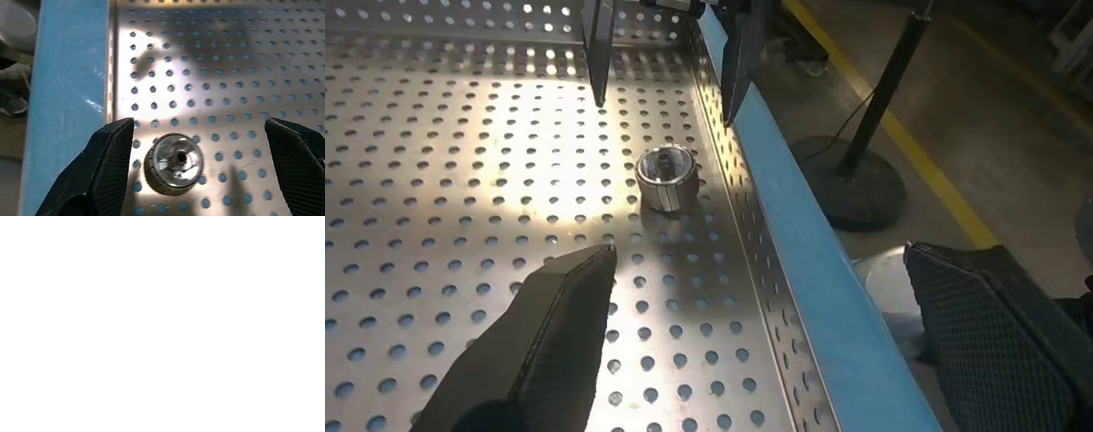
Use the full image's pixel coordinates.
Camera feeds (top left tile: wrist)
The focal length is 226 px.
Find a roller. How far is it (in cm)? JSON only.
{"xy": [173, 163], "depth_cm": 13.0}
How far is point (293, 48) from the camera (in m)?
0.21
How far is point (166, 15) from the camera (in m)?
0.21
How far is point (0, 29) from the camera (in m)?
0.31
